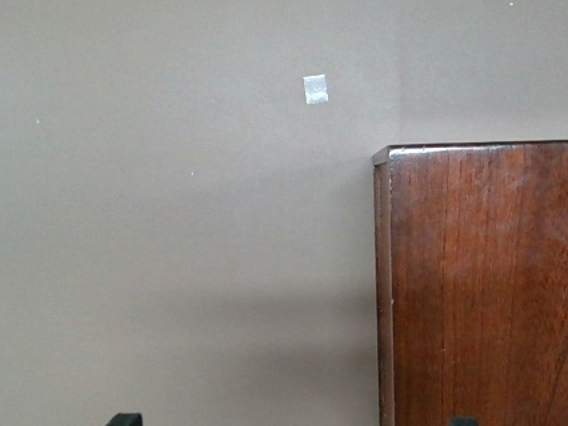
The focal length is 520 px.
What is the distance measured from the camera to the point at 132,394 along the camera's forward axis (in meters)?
0.62

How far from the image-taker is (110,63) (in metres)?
0.60

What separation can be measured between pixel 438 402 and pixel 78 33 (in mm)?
536

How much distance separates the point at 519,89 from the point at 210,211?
370mm

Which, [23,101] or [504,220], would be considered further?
[23,101]

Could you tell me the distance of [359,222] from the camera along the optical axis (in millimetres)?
581

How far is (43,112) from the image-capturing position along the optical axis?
0.61 metres

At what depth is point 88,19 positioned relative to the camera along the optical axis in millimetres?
600

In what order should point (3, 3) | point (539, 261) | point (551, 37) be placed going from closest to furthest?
point (539, 261)
point (551, 37)
point (3, 3)

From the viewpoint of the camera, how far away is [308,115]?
580 millimetres

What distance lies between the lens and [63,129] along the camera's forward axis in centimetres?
61.2

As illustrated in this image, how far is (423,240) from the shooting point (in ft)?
1.20

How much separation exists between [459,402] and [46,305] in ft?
1.59

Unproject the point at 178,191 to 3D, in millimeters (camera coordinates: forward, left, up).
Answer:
(602, 119, 24)

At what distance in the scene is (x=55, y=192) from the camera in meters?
0.62

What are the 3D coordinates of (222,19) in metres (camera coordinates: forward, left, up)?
(0.583, 0.067, 0.213)

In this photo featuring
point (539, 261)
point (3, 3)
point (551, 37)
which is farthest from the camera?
point (3, 3)

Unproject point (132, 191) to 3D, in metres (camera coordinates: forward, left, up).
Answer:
(0.607, 0.171, 0.024)

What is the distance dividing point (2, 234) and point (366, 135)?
437 mm

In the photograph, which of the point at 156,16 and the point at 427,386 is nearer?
the point at 427,386

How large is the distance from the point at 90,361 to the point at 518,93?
581mm

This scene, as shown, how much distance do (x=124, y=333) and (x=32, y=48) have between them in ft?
1.11
